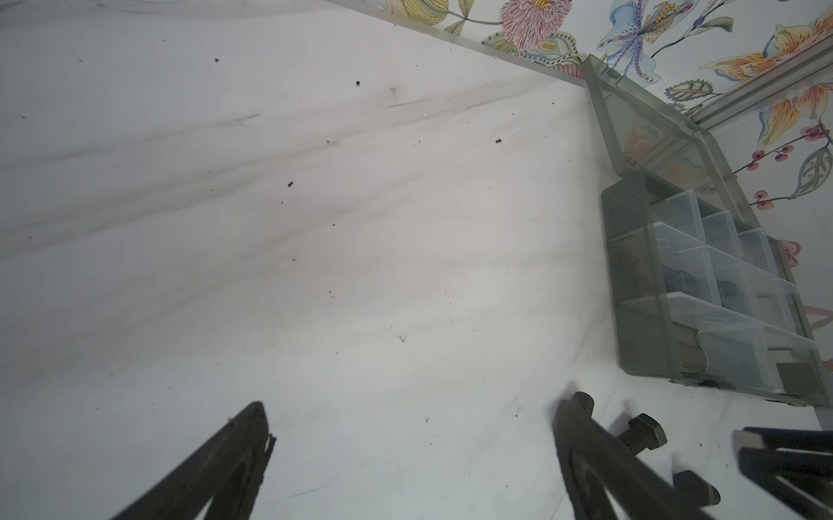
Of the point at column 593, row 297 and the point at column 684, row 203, the point at column 684, row 203 is higher.
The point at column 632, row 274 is 26 millimeters above the table.
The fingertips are 99 millimeters off the table.
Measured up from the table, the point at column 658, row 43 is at 48 millimeters.
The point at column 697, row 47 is 65 millimeters above the table.
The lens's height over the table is 196 millimeters.
